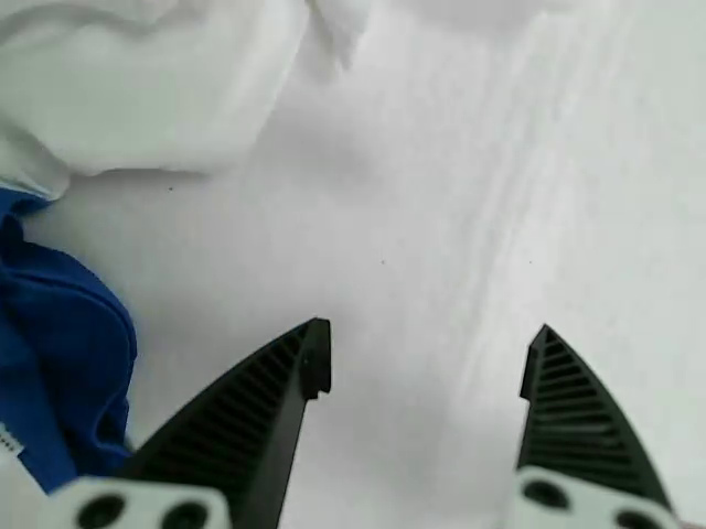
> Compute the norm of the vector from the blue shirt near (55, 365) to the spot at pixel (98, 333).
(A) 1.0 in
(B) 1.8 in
A
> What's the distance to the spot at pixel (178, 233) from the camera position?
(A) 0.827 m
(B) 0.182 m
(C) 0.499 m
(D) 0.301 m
B
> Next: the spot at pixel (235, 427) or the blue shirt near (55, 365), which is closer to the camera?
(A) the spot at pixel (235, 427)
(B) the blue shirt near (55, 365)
A
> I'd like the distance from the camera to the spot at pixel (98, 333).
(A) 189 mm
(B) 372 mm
A
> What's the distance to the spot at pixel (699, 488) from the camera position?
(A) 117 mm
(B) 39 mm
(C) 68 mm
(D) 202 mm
D
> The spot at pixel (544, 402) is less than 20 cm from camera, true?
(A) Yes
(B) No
A
